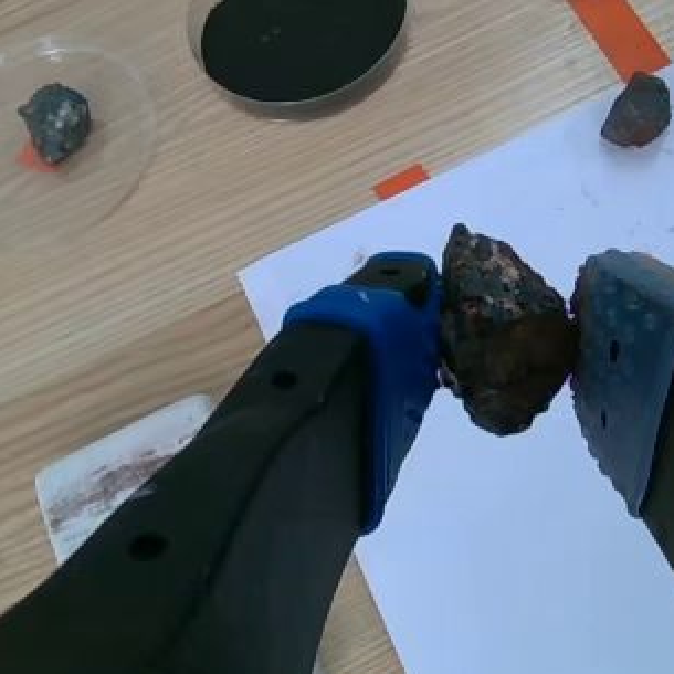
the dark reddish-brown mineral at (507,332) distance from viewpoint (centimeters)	13.7
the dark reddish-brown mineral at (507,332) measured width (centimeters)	2.1
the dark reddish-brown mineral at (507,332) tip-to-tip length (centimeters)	3.0
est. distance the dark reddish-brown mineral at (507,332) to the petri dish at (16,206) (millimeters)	266
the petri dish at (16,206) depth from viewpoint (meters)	0.336
